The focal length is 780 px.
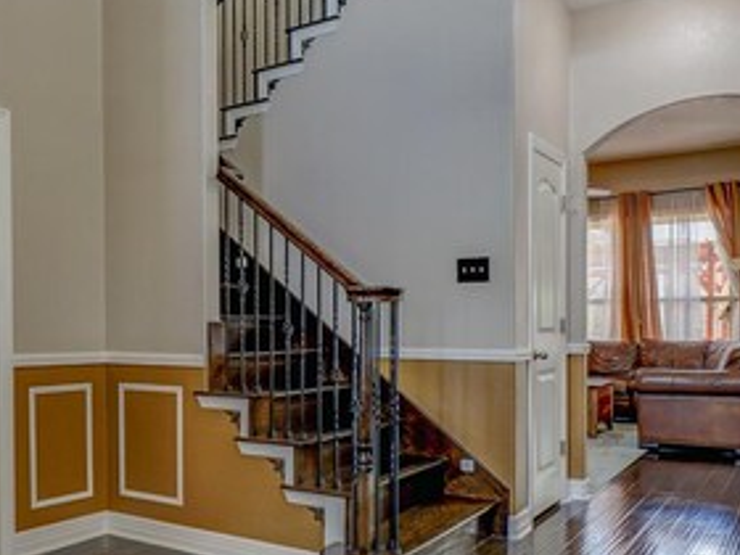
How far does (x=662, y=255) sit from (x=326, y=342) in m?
6.56

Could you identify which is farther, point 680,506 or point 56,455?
point 680,506

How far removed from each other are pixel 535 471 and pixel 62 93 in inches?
130

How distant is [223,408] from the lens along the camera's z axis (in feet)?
11.9

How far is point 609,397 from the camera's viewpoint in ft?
28.4

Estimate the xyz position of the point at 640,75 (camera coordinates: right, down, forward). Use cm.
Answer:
(161, -123, 531)

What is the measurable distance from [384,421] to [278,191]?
5.46ft

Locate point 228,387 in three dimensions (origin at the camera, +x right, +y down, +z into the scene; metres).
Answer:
(-0.70, 0.53, 3.67)

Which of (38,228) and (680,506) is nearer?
(38,228)

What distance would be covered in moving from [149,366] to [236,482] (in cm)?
76

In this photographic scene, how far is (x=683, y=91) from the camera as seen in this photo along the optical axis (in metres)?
5.19

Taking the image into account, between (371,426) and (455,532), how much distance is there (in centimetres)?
108

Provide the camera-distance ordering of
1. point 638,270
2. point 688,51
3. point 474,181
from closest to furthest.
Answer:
point 474,181 → point 688,51 → point 638,270

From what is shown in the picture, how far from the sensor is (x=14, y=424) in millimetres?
3479

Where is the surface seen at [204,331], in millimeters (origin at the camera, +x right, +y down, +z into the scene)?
(-816, 267, 3695)

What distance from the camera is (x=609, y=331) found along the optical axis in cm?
1032

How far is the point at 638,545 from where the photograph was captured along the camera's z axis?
4.19 metres

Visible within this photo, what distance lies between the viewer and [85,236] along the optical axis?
3.98 metres

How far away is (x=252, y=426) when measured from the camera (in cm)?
355

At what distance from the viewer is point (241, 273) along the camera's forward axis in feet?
13.1

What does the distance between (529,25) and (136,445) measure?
3149 mm

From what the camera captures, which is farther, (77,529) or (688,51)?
(688,51)

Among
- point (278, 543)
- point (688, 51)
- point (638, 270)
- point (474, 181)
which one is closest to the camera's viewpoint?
point (278, 543)
